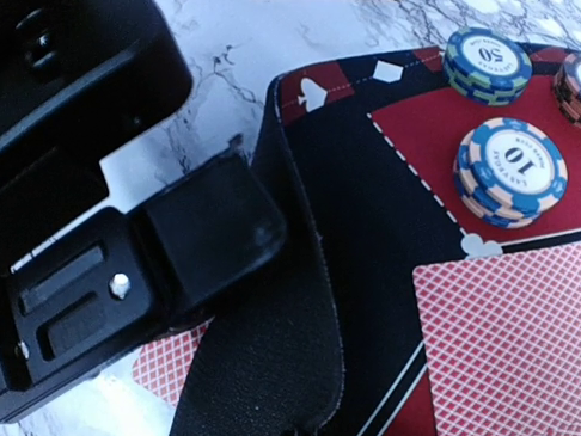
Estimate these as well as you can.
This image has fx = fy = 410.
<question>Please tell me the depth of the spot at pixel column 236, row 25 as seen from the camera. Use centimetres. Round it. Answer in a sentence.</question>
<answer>The spot at pixel column 236, row 25 lies at roughly 20 cm from the camera.</answer>
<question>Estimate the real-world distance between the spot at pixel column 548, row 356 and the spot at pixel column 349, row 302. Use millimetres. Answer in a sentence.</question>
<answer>A straight line from the spot at pixel column 548, row 356 to the spot at pixel column 349, row 302 would be 71 mm long.</answer>
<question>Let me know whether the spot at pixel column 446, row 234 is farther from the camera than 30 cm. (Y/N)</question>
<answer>N</answer>
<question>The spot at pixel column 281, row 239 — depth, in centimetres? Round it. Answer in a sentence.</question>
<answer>The spot at pixel column 281, row 239 appears at a camera distance of 6 cm.</answer>
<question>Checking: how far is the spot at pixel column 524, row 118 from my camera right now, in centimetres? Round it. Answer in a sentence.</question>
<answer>The spot at pixel column 524, row 118 sits 16 cm from the camera.</answer>
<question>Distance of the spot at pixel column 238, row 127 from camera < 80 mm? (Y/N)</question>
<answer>N</answer>
